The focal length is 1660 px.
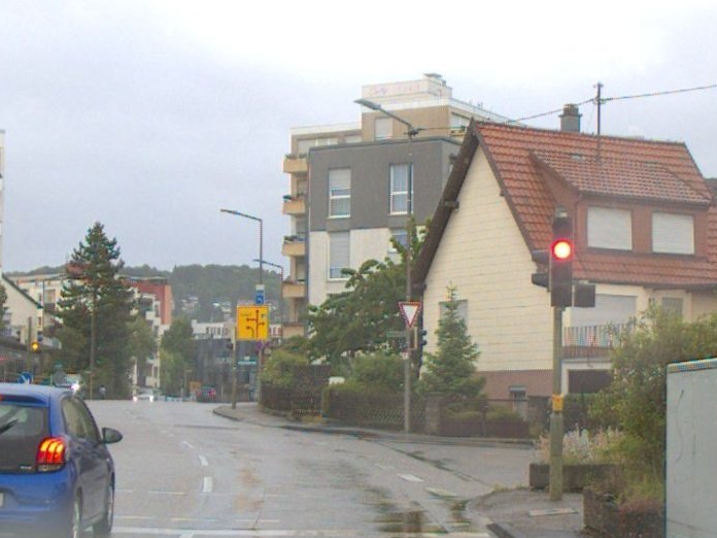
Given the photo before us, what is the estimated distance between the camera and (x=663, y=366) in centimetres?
1434

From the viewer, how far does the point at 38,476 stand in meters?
14.1

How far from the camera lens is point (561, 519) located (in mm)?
16676

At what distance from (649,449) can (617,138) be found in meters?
40.3

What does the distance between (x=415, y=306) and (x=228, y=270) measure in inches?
1222

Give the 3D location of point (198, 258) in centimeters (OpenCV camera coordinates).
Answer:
(-745, -44, 7767)

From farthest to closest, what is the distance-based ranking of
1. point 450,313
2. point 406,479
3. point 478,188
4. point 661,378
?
1. point 478,188
2. point 450,313
3. point 406,479
4. point 661,378

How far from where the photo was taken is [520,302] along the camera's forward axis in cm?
4969

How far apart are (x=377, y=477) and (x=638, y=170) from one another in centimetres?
2845

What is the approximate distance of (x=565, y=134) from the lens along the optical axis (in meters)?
53.0

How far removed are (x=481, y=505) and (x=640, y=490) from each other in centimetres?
658

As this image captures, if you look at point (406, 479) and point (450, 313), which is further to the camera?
point (450, 313)

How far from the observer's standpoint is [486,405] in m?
45.4

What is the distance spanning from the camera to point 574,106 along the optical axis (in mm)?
53717

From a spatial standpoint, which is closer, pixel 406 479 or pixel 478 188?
pixel 406 479

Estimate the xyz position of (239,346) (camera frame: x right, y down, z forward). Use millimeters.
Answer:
(-5569, 3457, 77683)

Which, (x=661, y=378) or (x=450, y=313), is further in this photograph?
(x=450, y=313)

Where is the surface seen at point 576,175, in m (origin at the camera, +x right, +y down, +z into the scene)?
(6.56, -2.65, 50.34)

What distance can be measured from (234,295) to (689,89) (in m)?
66.2

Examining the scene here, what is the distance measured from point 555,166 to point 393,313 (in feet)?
29.1

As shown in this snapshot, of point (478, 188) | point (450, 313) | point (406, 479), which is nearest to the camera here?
point (406, 479)

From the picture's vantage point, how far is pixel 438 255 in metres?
53.9

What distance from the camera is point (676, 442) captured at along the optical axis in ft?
44.5
